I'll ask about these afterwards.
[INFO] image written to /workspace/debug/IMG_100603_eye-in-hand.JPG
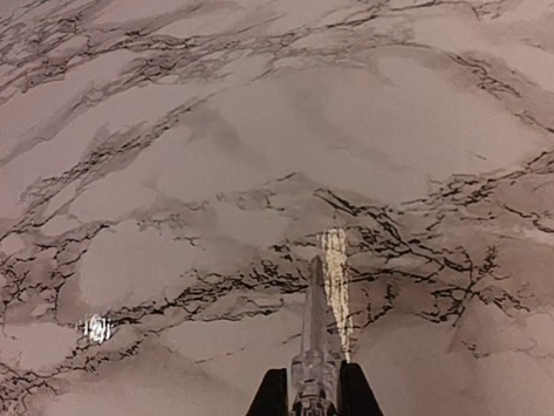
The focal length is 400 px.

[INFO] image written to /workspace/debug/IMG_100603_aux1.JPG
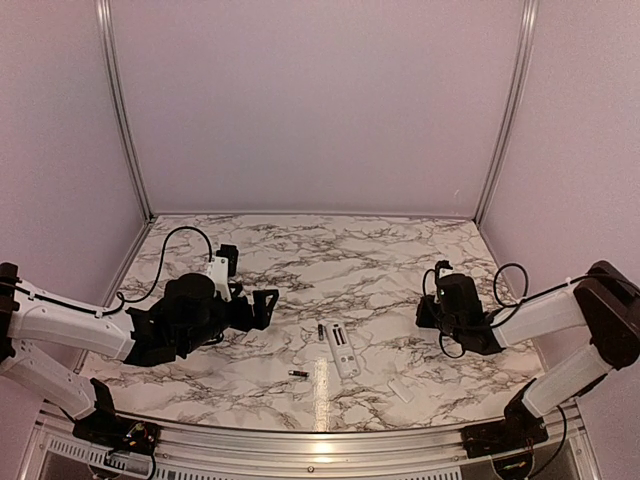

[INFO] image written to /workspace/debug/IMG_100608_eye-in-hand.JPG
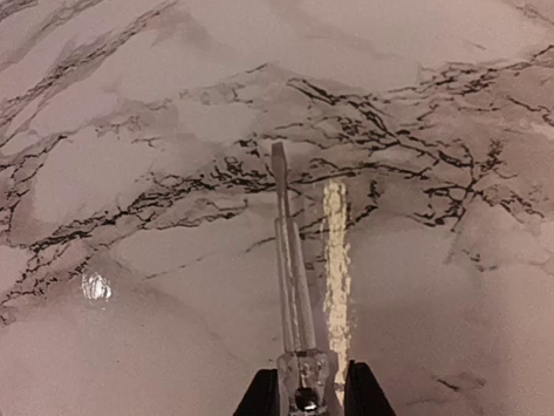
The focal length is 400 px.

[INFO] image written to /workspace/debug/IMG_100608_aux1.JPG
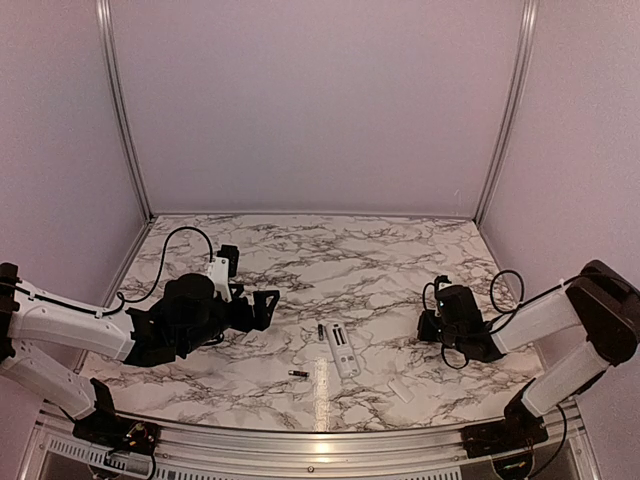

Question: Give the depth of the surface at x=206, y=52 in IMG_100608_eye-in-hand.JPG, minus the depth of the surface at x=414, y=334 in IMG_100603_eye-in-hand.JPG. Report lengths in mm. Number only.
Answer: 24

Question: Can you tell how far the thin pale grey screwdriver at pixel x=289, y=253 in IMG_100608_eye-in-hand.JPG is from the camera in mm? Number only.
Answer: 122

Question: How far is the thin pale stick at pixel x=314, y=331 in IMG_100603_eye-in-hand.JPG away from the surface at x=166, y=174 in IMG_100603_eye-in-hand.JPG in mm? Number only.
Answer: 115

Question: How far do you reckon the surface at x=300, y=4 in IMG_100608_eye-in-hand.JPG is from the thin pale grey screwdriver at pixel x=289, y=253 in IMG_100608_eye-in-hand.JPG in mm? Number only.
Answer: 107

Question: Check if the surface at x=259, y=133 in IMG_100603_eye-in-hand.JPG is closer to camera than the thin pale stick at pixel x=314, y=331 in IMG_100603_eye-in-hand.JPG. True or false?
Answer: False.

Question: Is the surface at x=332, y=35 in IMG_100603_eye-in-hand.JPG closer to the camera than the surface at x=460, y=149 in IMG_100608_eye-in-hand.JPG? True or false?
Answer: False.

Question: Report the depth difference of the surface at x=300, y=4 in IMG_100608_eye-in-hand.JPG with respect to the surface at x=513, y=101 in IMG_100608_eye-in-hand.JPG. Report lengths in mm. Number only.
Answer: 38

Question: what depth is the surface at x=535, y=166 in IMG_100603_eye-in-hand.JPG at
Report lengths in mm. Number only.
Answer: 151

